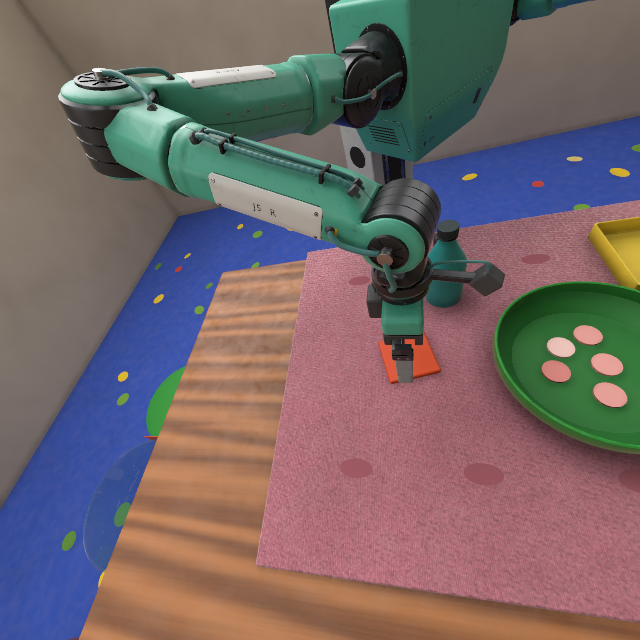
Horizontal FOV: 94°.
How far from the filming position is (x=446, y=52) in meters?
0.56

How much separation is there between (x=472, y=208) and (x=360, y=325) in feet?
5.54

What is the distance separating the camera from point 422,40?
1.703ft

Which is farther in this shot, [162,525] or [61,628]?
[61,628]

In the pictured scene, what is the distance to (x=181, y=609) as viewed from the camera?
1.342 ft

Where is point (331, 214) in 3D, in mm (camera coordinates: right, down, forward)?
(11, -100, 280)

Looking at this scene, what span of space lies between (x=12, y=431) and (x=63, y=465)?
13.21 inches

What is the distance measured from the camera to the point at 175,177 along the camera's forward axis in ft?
1.05

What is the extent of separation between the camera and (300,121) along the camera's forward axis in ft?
1.62

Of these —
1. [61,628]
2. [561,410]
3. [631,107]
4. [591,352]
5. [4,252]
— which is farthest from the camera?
[631,107]

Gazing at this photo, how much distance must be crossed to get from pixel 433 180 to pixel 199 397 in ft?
7.23

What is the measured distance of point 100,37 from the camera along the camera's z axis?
6.140ft

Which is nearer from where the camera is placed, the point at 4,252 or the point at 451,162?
the point at 4,252

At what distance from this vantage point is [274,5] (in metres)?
1.69

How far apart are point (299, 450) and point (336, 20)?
2.660 ft

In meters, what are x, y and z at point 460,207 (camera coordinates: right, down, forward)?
(0.900, -0.720, 1.897)

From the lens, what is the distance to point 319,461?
0.47m

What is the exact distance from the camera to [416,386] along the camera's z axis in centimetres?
49.9

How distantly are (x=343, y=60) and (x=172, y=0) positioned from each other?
6.761 ft

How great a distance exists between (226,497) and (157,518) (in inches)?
4.90

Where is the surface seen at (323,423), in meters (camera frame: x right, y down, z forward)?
(0.006, 0.176, 0.505)

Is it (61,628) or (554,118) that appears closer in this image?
(61,628)

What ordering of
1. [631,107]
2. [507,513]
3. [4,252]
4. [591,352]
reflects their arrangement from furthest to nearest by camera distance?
[631,107], [4,252], [591,352], [507,513]
